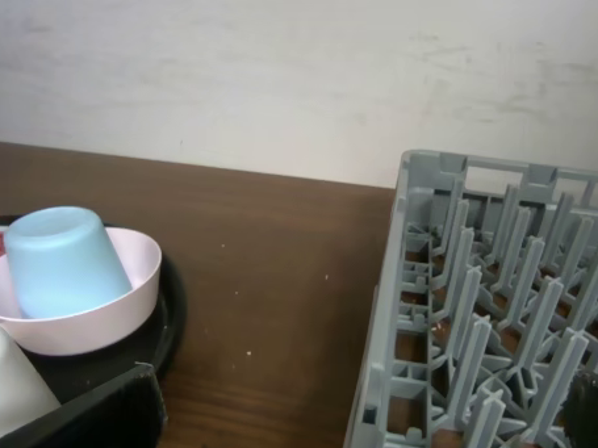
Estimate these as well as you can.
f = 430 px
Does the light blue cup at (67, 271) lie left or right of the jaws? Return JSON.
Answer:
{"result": "left"}
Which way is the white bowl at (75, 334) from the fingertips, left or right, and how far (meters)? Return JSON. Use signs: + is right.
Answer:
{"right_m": -0.191}
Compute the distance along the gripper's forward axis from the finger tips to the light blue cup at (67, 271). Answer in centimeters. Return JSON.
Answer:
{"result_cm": 17.3}
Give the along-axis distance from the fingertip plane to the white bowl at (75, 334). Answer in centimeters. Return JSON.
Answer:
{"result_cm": 15.3}
